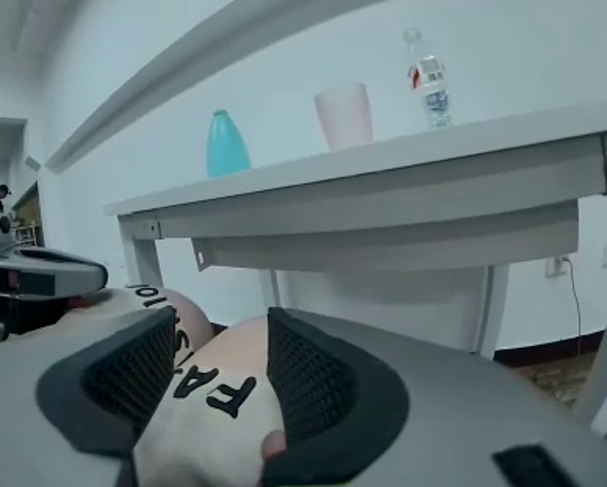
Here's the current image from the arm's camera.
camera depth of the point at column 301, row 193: 23.9 cm
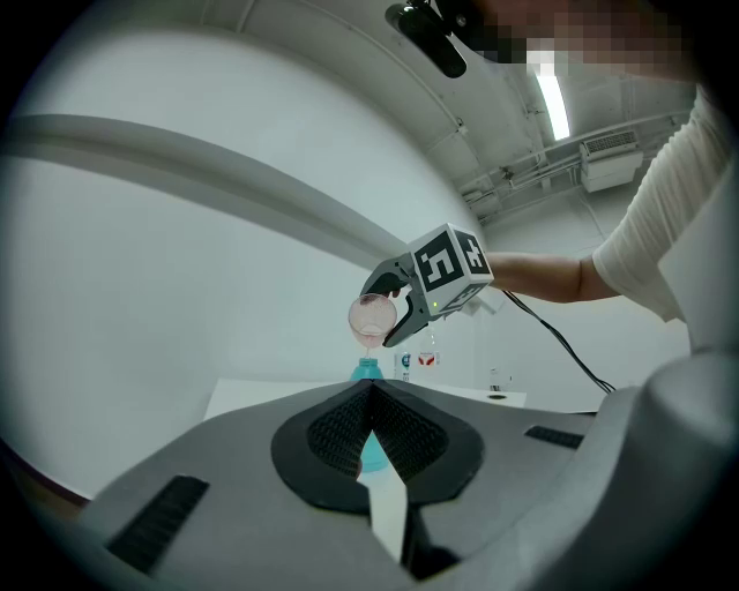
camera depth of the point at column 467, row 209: 227.8 cm
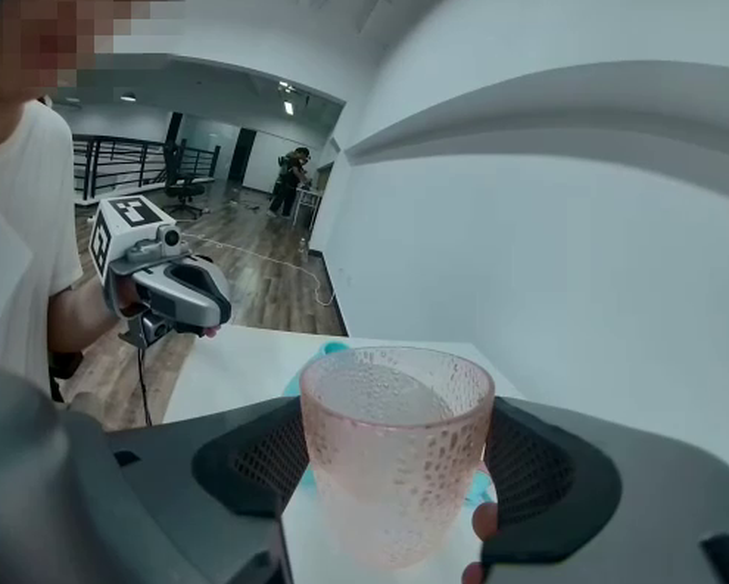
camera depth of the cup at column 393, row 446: 5.8 cm
